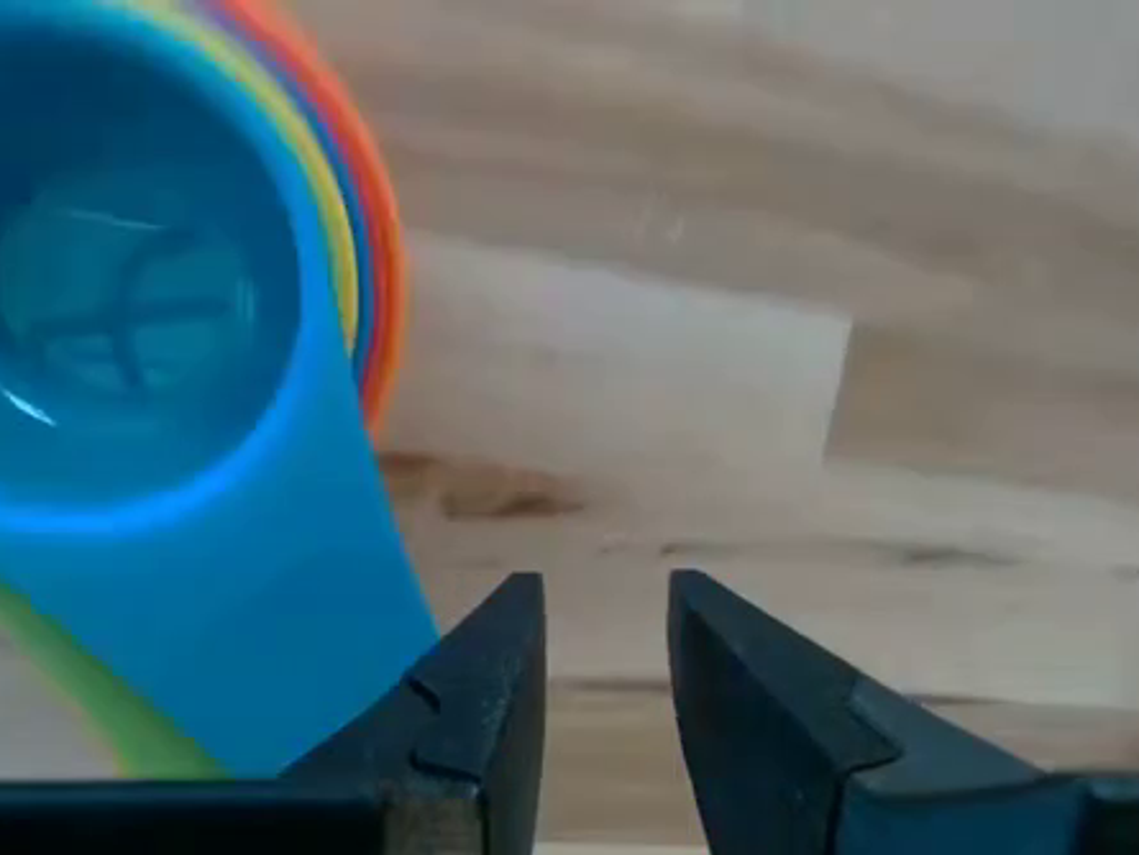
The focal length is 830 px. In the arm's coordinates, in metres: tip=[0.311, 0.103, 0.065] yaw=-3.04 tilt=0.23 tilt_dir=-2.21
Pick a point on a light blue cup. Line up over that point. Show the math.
Light blue cup: at (37, 346)
Where the gripper would land: (531, 481)
Gap right in the picture ≈ -0.089 m
Gap up in the picture ≈ 0.032 m
Picture right, in the arm's axes = (cos(yaw), sin(yaw)) = (cos(-3.04), sin(-3.04)) = (-0.995, -0.101)
Picture up, in the arm's axes = (-sin(yaw), cos(yaw)) = (0.101, -0.995)
Move = gap right × picture right + gap up × picture up = -0.089 × (-0.995, -0.101) + 0.032 × (0.101, -0.995) = (0.092, -0.023) m
Target = tip + move = (0.311, 0.103) + (0.092, -0.023) = (0.403, 0.080) m
Length of the move = √(0.092² + (-0.023)²) = 0.095 m
Lined up already (within 0.02 m)? 0.095 ≥ 0.02, so no
